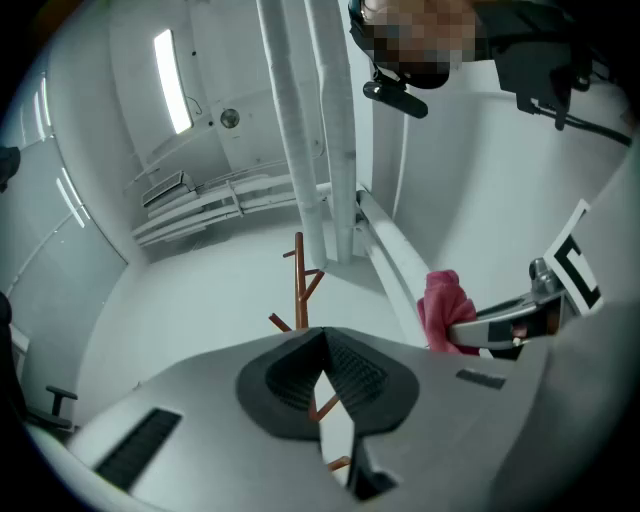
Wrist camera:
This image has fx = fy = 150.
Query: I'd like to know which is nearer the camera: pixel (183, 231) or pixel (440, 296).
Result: Pixel (440, 296)
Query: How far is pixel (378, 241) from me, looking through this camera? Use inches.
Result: Around 29.3 inches
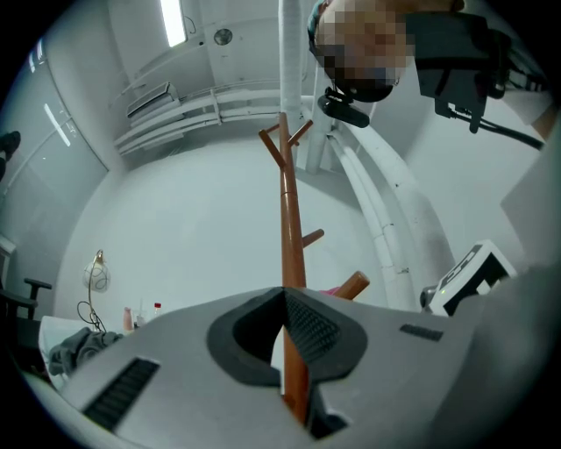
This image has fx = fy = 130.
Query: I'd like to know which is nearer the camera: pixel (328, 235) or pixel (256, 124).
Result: Pixel (328, 235)
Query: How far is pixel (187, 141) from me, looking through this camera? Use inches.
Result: Around 49.5 inches
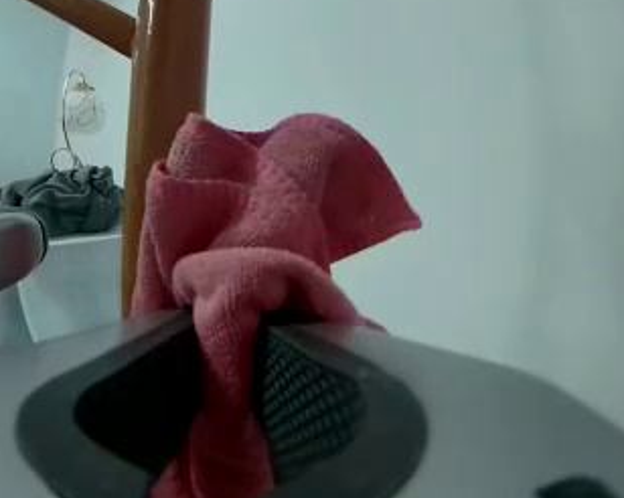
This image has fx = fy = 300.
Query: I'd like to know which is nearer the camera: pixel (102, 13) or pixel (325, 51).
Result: Pixel (102, 13)
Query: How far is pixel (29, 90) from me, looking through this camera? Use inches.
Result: Around 39.4 inches
